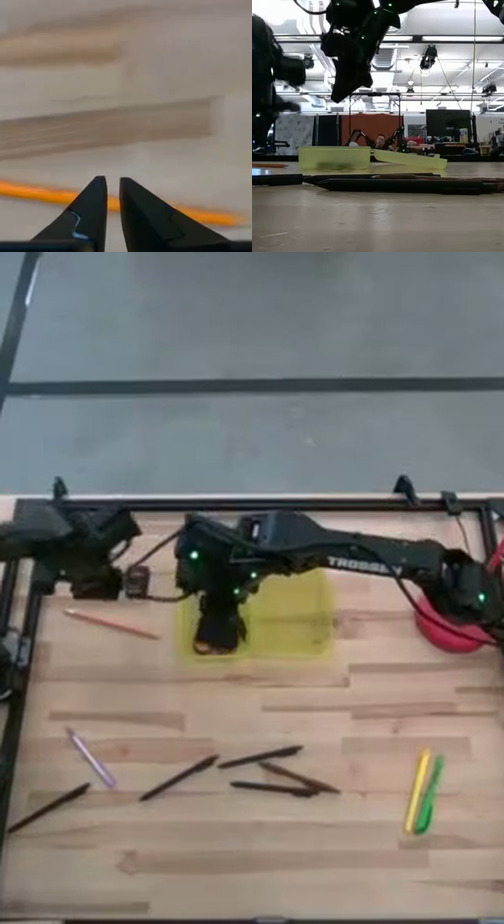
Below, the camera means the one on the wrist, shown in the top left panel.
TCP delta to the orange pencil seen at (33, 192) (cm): 4.4 left, 2.4 down, 3.7 forward
